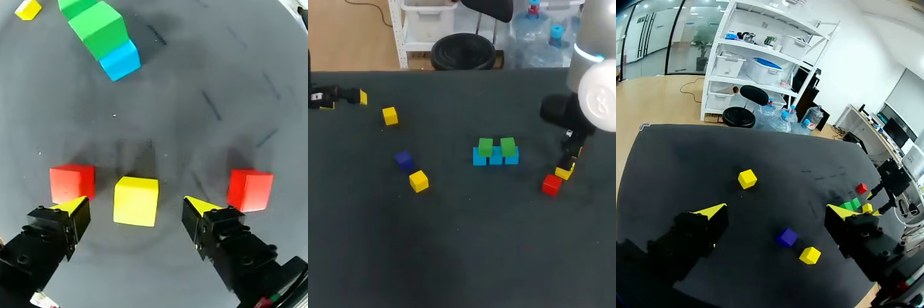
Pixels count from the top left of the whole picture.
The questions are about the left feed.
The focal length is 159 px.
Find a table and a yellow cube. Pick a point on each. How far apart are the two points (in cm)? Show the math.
Table: pixel (226, 80), depth ≈ 12.6 cm
Yellow cube: pixel (135, 201), depth ≈ 10.3 cm
Offset in the image plane ≈ 13.0 cm
Depth offset = 12.6 - 10.3 = 2.3 cm
Distance = sqrt(offset in the image plane^2 + depth offset^2) = sqrt(13.0^2 + 2.3^2) = 13.2 cm
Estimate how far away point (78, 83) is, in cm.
14.0
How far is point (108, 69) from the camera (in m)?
0.113
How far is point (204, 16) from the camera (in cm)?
12.6
